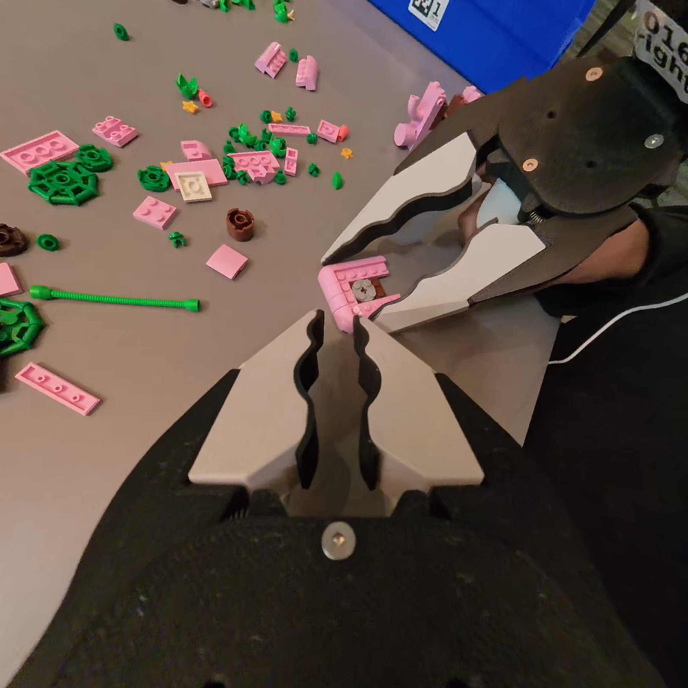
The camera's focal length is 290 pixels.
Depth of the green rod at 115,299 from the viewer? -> 5.6 in.
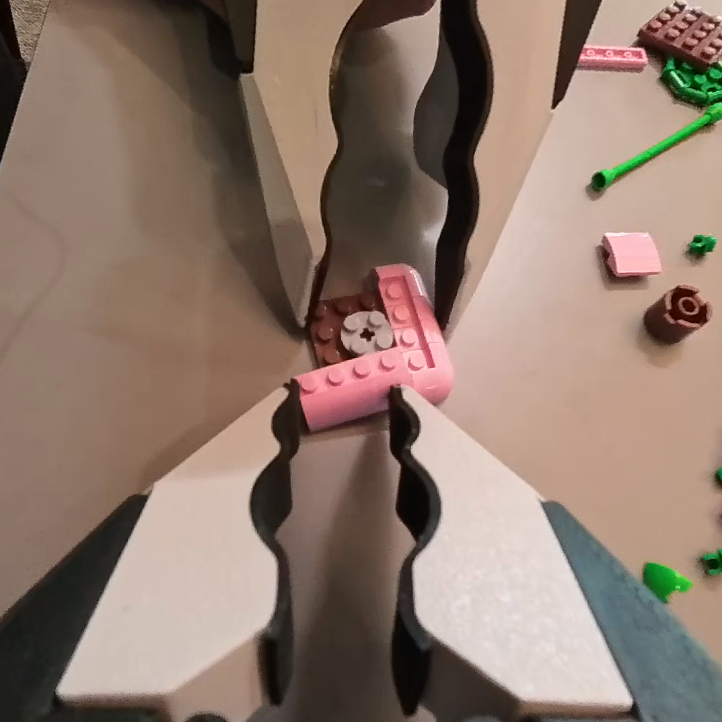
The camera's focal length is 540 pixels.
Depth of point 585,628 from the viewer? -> 2.7 in.
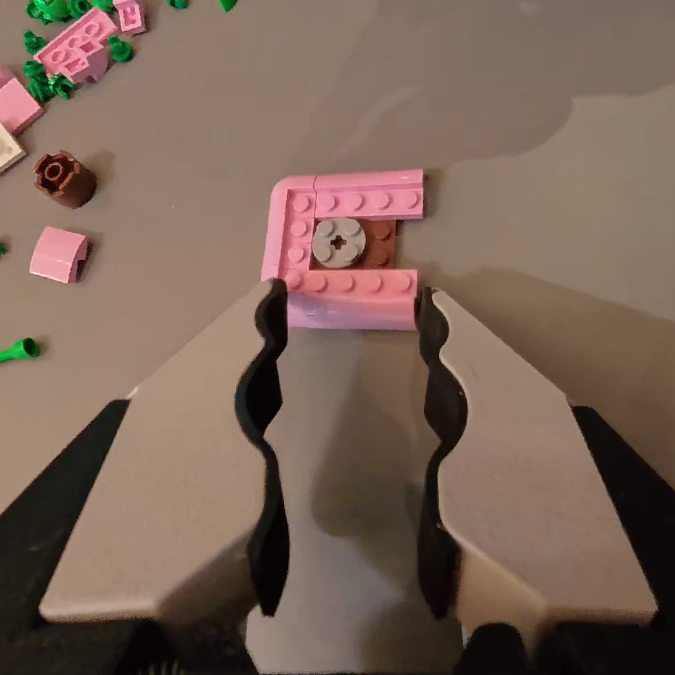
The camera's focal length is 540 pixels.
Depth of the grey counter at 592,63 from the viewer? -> 6.4 in.
